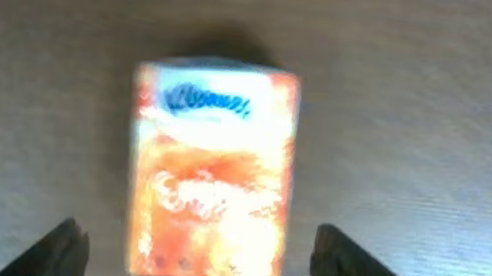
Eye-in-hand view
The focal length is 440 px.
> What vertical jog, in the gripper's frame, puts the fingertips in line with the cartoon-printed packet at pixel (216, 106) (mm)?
up: 8 millimeters
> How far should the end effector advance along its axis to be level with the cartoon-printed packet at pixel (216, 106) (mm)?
50 millimeters
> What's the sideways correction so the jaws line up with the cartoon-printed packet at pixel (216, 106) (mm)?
right: 6 millimeters
